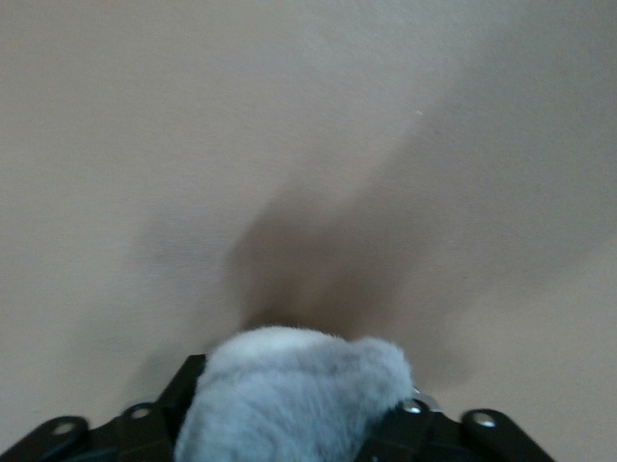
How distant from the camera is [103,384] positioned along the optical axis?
179mm

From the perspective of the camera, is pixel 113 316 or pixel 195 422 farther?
pixel 113 316

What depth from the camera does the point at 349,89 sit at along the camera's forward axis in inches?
5.80

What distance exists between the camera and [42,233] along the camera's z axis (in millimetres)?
165

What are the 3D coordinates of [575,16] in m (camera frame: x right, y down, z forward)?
(0.098, -0.080, 0.138)

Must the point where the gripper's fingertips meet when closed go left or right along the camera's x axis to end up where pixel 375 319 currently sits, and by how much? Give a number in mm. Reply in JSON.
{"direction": "right", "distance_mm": 40}

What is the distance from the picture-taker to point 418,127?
14.9 cm

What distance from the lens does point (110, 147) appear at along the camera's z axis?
0.156 metres

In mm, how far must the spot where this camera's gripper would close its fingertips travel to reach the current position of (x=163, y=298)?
65

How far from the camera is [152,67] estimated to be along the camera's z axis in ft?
0.487

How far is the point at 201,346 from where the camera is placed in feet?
0.576

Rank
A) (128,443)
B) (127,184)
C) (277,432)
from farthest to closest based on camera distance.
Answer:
(127,184)
(277,432)
(128,443)

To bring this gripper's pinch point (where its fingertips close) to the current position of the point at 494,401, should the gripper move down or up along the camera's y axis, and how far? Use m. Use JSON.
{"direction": "down", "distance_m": 0.021}

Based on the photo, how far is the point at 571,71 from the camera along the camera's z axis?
0.466 feet

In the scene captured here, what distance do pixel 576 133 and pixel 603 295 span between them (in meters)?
0.073

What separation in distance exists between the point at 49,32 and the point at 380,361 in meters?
0.178

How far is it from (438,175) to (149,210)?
12.4 centimetres

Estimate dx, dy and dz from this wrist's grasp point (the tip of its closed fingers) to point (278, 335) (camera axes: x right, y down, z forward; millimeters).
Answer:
(-1, -23, -30)

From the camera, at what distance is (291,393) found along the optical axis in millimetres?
120

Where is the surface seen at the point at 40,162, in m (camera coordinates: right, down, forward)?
(-0.117, -0.030, 0.159)

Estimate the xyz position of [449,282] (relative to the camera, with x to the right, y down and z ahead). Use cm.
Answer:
(6.1, 2.2, 16.4)

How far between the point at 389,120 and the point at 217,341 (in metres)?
0.123

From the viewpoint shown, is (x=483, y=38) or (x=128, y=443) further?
(x=483, y=38)

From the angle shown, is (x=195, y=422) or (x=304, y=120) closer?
(x=195, y=422)

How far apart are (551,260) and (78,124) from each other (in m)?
0.209

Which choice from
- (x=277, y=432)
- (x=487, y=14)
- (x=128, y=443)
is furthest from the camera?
(x=487, y=14)

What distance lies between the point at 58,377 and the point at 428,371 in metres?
0.177
